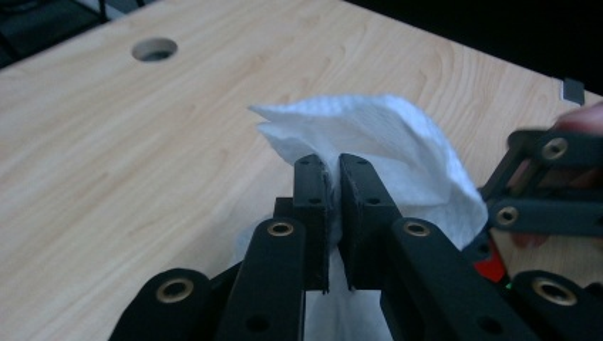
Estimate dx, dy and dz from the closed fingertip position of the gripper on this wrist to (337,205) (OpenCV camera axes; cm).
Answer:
(0.1, 0.3, -1.9)

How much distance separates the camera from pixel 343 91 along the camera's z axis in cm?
32.6

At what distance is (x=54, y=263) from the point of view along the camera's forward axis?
202 millimetres

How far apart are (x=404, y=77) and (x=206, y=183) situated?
246 mm

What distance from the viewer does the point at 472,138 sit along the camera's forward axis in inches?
11.64

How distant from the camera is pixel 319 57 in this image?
1.182 ft

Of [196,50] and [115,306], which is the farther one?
[196,50]

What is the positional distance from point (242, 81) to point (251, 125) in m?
0.066

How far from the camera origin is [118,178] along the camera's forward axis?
0.244 meters

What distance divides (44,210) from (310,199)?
23.9cm

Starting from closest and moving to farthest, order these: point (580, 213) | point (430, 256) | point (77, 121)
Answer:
point (430, 256) → point (580, 213) → point (77, 121)

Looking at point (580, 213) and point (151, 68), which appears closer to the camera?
point (580, 213)

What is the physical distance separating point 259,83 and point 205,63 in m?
0.069

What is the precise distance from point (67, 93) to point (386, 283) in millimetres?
350

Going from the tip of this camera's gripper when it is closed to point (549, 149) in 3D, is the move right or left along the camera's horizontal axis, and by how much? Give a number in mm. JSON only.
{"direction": "right", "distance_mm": 59}

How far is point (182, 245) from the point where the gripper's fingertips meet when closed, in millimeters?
145

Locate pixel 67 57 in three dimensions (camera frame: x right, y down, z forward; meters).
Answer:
(-0.252, -0.122, 0.330)

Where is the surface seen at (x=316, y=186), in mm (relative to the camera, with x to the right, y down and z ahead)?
(4, 4, 86)

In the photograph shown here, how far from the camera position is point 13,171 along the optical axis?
9.51 inches

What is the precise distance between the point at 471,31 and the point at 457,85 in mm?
151

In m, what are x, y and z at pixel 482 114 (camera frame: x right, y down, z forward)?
(0.187, -0.059, 0.317)

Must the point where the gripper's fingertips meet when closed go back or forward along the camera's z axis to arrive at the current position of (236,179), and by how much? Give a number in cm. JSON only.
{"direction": "forward", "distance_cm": 13.7}

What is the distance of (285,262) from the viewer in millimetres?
60

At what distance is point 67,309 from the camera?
0.187 m

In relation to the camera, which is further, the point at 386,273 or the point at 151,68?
the point at 151,68

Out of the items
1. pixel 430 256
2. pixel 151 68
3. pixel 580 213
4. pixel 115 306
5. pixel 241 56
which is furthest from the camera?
pixel 241 56

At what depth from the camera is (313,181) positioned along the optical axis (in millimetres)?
89
